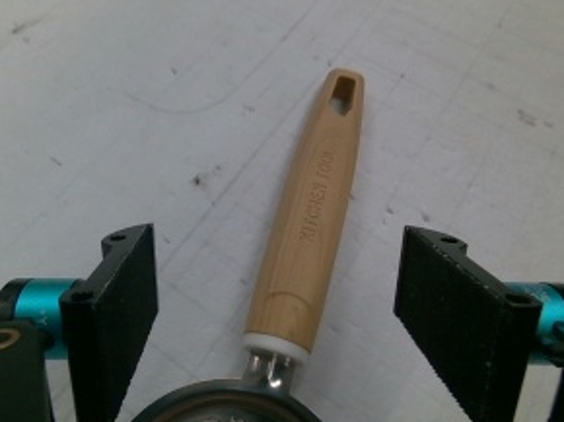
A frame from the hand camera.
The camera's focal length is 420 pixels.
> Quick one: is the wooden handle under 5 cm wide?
Yes
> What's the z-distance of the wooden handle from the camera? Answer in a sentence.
The camera is 13 cm from the wooden handle.
